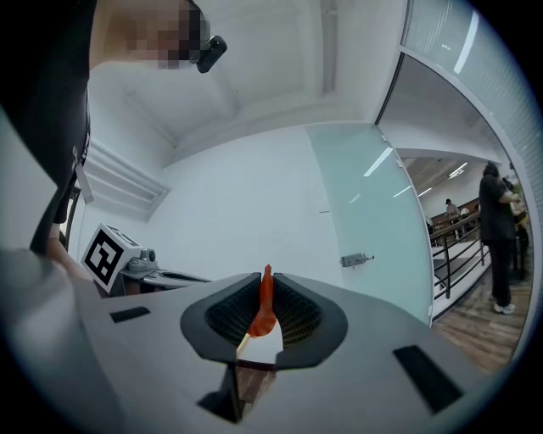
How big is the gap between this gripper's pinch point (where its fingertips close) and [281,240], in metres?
0.925

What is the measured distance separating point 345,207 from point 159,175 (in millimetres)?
2617

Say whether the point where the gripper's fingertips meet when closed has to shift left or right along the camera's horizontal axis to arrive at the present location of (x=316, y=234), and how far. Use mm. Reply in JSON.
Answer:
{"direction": "right", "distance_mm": 368}

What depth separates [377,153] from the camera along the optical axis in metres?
0.986

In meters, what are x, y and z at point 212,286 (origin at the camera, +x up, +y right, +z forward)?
(-0.050, -0.038, 0.076)

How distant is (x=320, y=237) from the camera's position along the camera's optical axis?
0.940m

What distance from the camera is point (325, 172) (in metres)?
1.055

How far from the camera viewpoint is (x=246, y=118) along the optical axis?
5.810 feet

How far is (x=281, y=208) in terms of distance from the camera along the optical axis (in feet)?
3.555

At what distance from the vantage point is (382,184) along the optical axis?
35.55 inches

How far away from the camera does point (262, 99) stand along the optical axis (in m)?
1.746

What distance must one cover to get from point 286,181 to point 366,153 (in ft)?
2.813

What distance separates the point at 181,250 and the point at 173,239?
0.198 metres

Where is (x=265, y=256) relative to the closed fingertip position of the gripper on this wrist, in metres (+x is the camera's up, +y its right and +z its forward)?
(-0.295, -0.027, 0.903)

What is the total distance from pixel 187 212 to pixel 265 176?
0.980 metres

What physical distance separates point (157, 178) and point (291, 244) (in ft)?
5.896

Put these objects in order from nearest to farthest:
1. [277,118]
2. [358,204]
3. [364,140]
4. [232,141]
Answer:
1. [358,204]
2. [364,140]
3. [232,141]
4. [277,118]

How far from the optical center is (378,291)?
27.29 inches

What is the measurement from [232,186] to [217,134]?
4.167 ft

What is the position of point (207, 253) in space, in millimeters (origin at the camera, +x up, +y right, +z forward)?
(-393, -602, 1149)

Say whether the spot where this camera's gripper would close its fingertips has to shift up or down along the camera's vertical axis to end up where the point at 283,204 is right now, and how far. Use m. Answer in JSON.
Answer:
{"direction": "up", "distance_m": 0.129}

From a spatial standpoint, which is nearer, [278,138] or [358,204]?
[358,204]

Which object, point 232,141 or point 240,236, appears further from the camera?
point 232,141

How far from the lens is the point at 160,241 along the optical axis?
1351mm

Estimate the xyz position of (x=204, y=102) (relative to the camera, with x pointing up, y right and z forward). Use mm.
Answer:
(1788, -1053, 1556)

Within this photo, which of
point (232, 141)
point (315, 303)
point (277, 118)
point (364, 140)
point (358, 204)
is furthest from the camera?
point (277, 118)

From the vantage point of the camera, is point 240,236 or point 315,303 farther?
point 240,236
